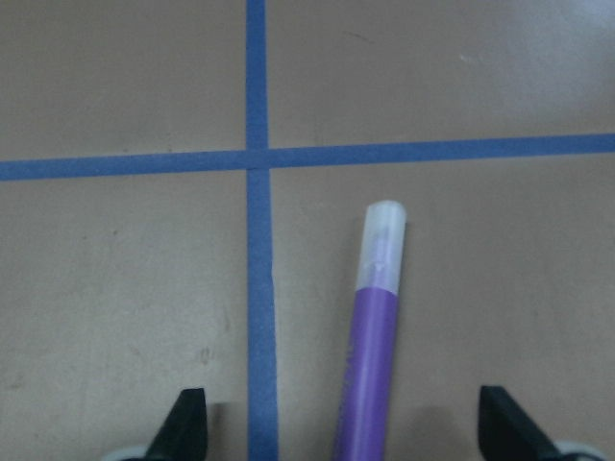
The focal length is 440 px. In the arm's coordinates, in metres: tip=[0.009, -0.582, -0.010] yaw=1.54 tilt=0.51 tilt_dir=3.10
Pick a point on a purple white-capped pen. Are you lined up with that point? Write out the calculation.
Purple white-capped pen: at (375, 336)
Spot straight below the gripper: (344, 391)
Offset right in the picture ~ 0.010 m
Offset up in the picture ~ 0.017 m
Picture right, in the arm's axes = (cos(yaw), sin(yaw)) = (cos(1.54), sin(1.54)) = (0.031, 1.000)
Picture up, in the arm's axes = (-sin(yaw), cos(yaw)) = (-1.000, 0.031)
Move = offset right * picture right + offset up * picture up = 0.010 * (0.031, 1.000) + 0.017 * (-1.000, 0.031) = (-0.017, 0.011) m
Goal = tip + move = (0.009, -0.582) + (-0.017, 0.011) = (-0.008, -0.571) m
Length of the move = sqrt((-0.017)**2 + 0.011**2) = 0.02025 m
Lined up (within 0.02 m)? 0.02025 >= 0.02, so no
